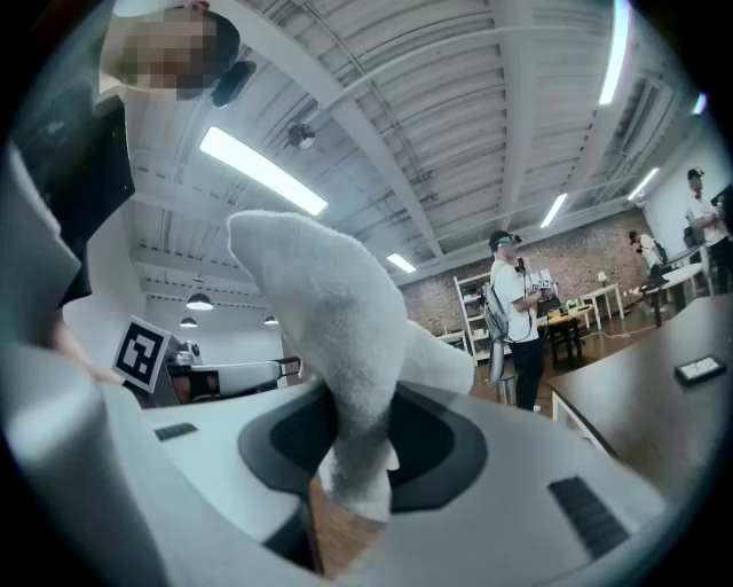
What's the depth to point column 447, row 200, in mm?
2581mm
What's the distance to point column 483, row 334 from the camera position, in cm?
325.7cm
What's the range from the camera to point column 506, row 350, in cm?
301.9cm
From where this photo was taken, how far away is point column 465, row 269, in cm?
410.2cm
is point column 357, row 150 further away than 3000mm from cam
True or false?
false
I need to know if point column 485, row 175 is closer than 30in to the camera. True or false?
false
